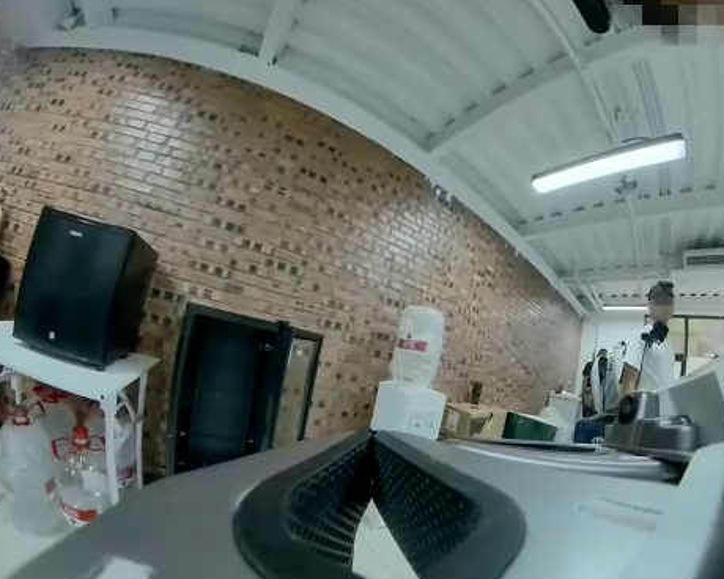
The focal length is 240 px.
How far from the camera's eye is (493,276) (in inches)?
85.14

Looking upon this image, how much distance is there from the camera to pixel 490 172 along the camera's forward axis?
206.1cm

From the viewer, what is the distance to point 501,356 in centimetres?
215.8

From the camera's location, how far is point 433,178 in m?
1.840

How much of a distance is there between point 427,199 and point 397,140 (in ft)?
1.652

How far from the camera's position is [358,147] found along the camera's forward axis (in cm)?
150.9

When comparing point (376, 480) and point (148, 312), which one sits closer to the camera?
point (376, 480)

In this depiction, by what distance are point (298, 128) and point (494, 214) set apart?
79.68 inches

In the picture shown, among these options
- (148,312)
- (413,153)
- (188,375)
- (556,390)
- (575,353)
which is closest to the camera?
(188,375)

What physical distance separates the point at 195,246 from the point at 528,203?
9.920 ft

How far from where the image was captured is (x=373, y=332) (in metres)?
1.448

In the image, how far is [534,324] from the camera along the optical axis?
103.29 inches

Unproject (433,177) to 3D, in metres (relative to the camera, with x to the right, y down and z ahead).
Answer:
(0.575, -0.933, 1.841)

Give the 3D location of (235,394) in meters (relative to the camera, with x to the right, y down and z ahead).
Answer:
(-0.595, 0.473, 0.963)

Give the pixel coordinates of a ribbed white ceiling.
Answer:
[384,32]

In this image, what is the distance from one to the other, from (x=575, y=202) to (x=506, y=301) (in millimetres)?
1353

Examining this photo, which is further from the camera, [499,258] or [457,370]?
[499,258]

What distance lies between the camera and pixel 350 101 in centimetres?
153.6
